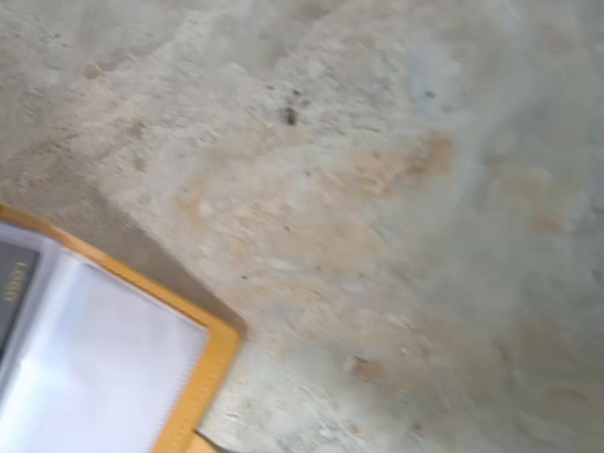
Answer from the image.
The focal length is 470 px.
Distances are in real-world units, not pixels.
distance from the spot at pixel (565, 77) to the spot at pixel (428, 179) is roughly 4.0 cm
The z-distance from the camera to the spot at pixel (278, 252) is 18.0 cm.
The vector from the spot at pixel (322, 218) to the spot at pixel (444, 211) has a length of 3.6 cm.
The distance from the camera to the spot at pixel (322, 218) is 17.9 cm.
Looking through the camera, the spot at pixel (444, 211) is about 17.2 cm away.
The direct distance between the spot at pixel (278, 252) and the spot at pixel (476, 321) works out to 6.4 cm.
